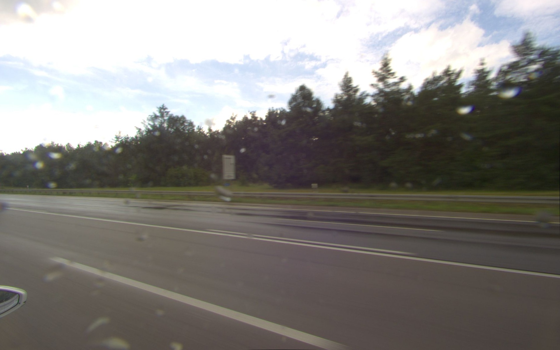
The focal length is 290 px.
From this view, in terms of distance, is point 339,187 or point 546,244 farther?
point 339,187

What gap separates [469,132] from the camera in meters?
27.0

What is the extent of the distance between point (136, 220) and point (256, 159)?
3660 centimetres

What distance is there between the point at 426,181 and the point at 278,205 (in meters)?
14.2

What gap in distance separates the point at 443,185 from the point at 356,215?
18.9m

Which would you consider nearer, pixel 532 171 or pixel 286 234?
pixel 286 234

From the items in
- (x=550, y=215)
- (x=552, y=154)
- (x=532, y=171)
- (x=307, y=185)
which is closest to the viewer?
(x=550, y=215)

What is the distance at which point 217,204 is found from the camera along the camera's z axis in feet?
64.3

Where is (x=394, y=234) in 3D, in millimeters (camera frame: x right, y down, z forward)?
(3224, 1471, 8110)

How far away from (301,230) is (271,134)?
37280 mm

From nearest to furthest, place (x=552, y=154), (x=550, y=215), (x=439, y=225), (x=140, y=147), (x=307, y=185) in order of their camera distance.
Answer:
1. (x=439, y=225)
2. (x=550, y=215)
3. (x=552, y=154)
4. (x=307, y=185)
5. (x=140, y=147)

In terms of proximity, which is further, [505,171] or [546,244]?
[505,171]

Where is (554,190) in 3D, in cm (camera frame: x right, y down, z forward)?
(1911, 68, 1999)

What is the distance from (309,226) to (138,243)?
523 centimetres

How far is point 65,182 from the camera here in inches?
2556

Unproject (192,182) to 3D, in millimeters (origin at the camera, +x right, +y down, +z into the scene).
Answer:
(-12638, 259, 41247)

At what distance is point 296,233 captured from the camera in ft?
27.2

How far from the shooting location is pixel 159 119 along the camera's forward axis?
48238 millimetres

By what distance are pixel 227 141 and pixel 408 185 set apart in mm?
32527

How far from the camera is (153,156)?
48036 millimetres

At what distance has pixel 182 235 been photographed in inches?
321

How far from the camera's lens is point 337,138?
29.0 meters

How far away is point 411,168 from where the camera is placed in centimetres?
2443
